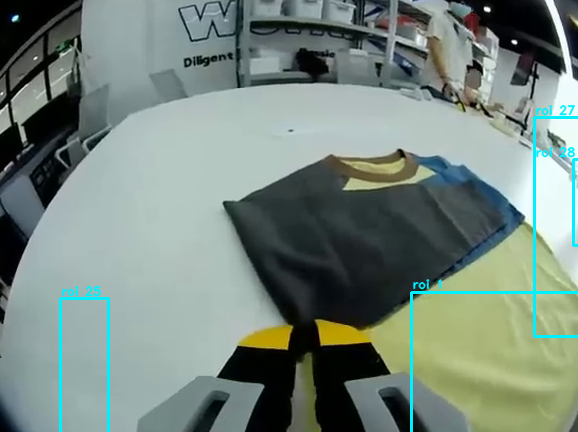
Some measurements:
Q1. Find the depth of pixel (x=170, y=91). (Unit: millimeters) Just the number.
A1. 1357

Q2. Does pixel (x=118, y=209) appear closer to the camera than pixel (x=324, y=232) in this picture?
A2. No

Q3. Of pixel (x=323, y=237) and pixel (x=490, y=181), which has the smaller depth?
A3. pixel (x=323, y=237)

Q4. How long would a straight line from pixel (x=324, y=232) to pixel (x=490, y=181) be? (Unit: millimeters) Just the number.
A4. 340

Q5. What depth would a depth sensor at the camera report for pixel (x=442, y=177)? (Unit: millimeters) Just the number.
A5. 245

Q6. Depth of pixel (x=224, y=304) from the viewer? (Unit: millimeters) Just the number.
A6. 135

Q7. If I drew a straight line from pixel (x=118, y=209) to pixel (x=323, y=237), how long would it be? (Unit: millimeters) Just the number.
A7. 239

